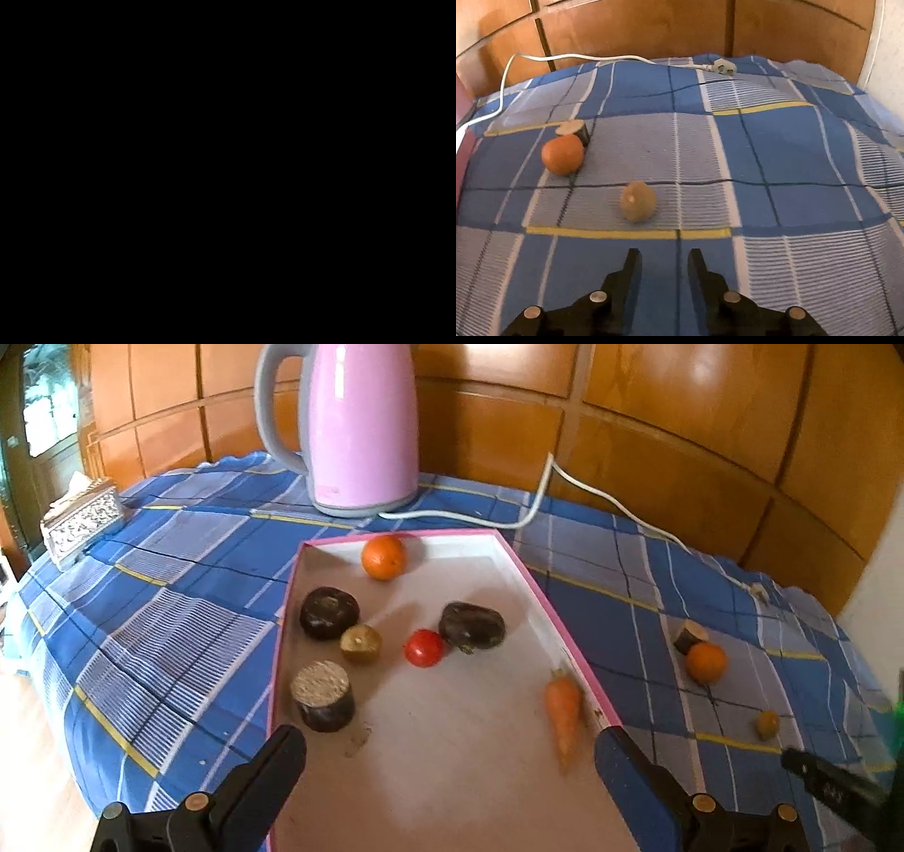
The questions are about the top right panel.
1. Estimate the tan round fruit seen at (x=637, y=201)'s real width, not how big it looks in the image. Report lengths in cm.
About 2.6 cm
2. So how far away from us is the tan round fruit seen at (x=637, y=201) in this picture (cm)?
About 14.8 cm
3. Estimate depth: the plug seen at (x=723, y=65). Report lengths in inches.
About 11.3 in
